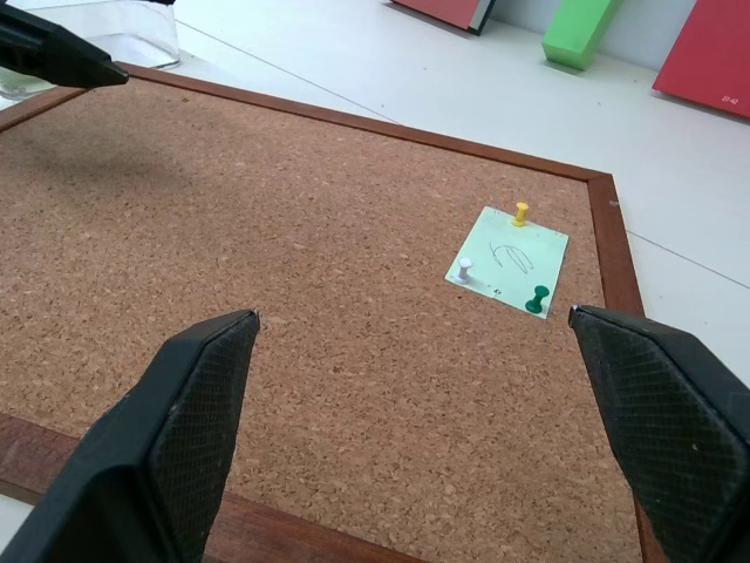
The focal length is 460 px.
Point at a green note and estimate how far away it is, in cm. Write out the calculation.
Location: (513, 258)
Opposite edges: (464, 244), (557, 277)
Apparent size = √((557 − 464)² + (277 − 244)²) = 99 px
Real size ≈ 5.0 cm
Depth = focal length × real size / apparent size = 460 × 5.0 / 99 = 23.2 cm
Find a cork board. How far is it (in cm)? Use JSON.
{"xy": [417, 427], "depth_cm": 16.5}
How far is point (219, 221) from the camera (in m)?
0.24
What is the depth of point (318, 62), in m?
0.46
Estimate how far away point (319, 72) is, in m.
0.44
